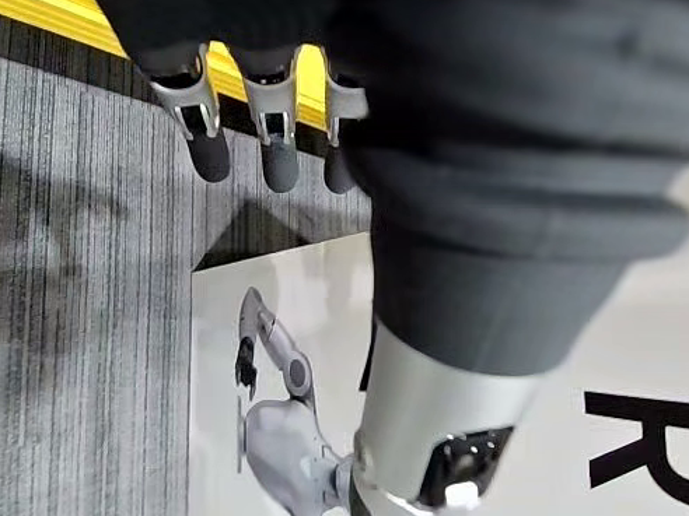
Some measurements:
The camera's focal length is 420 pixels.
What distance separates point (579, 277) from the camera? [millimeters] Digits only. 65
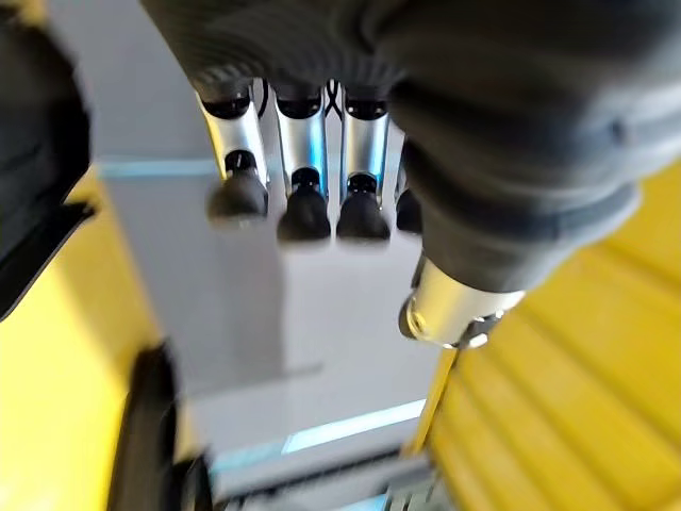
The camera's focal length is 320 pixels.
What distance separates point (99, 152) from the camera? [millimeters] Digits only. 576
